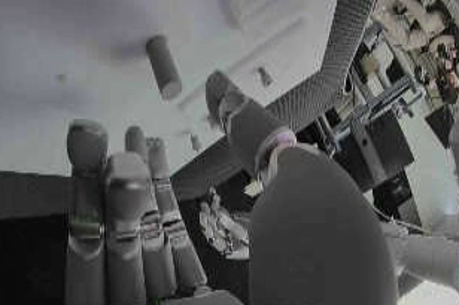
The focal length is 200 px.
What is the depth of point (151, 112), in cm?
21.7
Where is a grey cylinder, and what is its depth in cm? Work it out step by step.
Pixel: (161, 60)
Endpoints: (154, 38), (174, 97)
Span in the image = sqrt((174 - 154)**2 + (97 - 38)**2) = 62 px
Real span ~ 4.1 cm
Distance = focal length * real span / span in the image = 200 * 4.1 / 62 = 13.2 cm
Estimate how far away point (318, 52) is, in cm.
27.9
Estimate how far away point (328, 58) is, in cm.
32.0
